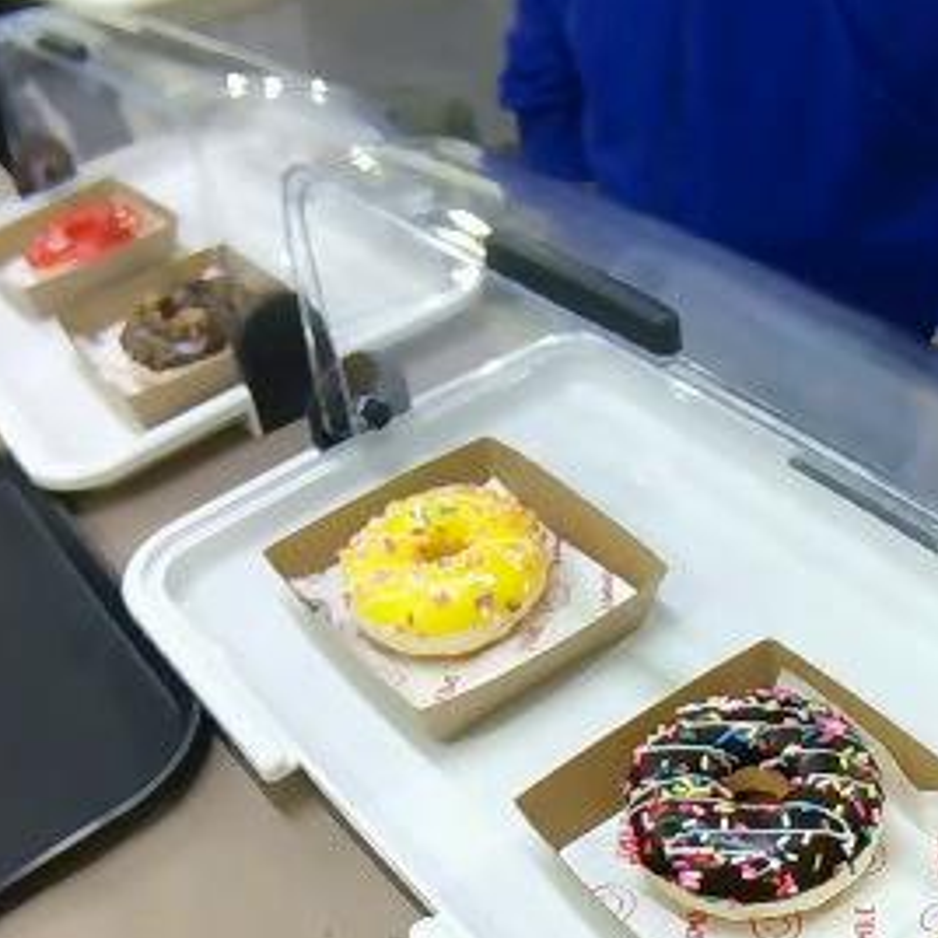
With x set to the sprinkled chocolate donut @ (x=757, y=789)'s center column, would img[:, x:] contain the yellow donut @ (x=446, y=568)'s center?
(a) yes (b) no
b
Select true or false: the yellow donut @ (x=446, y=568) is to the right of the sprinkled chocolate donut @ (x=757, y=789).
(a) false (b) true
a
